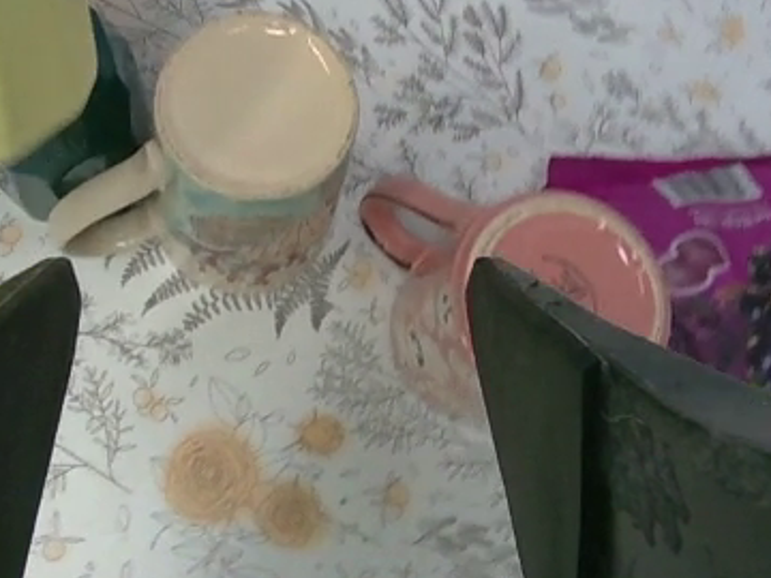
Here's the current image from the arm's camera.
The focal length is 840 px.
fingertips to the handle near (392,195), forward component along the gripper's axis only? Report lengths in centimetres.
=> Around 15.3 cm forward.
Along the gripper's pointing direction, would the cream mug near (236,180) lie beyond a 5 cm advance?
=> Yes.
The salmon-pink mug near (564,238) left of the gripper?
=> No.
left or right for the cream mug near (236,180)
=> Left, I think.
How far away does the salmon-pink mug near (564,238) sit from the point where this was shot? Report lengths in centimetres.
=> Depth: 32.0 cm.
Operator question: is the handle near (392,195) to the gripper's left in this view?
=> No.
